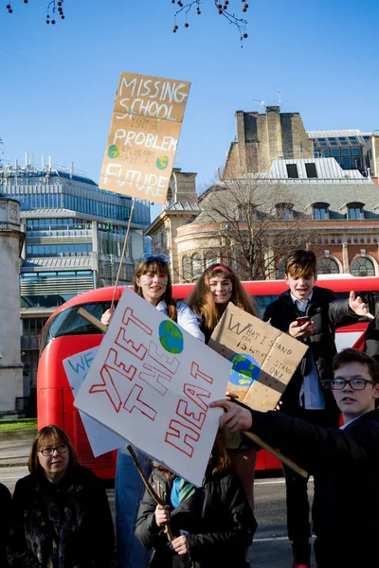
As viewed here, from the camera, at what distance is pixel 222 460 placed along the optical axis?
148 inches

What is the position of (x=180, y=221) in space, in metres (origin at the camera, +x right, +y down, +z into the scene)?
(-0.76, -5.22, 54.72)

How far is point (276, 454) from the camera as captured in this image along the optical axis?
9.08ft

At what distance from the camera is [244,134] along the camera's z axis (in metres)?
71.1

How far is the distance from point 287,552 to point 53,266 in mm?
75579

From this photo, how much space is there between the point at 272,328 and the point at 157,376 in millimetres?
1608

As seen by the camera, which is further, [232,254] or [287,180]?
[287,180]

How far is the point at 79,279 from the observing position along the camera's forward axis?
71375mm

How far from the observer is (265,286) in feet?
38.9

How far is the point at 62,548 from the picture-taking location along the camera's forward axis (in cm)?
367

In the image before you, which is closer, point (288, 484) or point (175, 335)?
point (175, 335)

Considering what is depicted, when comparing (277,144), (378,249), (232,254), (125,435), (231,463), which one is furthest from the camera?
(277,144)

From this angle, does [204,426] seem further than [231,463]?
No

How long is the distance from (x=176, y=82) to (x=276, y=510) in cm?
462

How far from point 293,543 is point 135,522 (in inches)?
42.9

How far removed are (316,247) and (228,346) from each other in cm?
3873

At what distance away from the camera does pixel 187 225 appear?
47.7 metres

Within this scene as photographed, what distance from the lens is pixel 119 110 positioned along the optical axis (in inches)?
193

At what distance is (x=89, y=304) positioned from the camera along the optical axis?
10.9 meters

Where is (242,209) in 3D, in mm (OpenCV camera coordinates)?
(2892, -4090, 35781)

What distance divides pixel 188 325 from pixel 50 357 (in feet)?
21.3

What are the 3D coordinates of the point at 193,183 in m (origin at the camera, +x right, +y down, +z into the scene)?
(0.38, -8.96, 57.75)

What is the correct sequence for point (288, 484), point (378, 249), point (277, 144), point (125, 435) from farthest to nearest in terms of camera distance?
point (277, 144)
point (378, 249)
point (288, 484)
point (125, 435)
